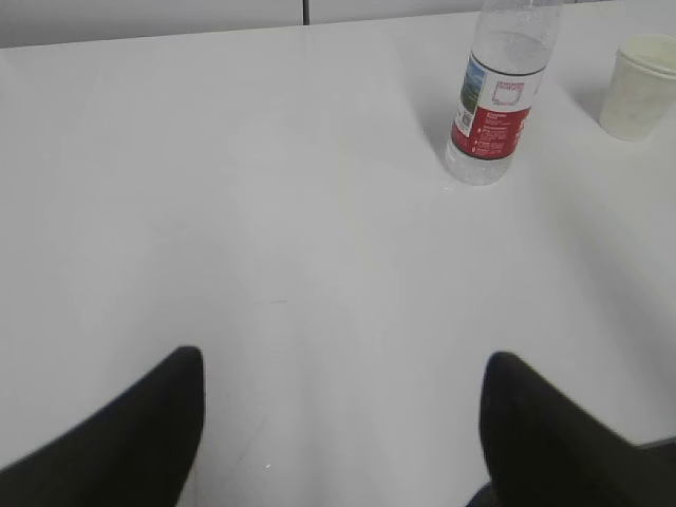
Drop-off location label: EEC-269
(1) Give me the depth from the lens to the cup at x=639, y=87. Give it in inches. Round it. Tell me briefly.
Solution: 19 inches.
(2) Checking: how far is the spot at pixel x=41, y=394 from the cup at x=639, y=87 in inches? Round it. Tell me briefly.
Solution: Just about 22 inches.
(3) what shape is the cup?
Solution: It's round, like a cylinder that tapers toward the base.
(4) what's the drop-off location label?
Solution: EEC-269
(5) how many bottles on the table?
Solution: There is one bottle.
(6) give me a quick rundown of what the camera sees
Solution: A mostly empty white tabletop with a clear plastic bottle near the top right, wearing a red, white and blue label. A pale cup sits to the right of it, partly cut off by the frame. Two dark gripper fingers show at the bottom.
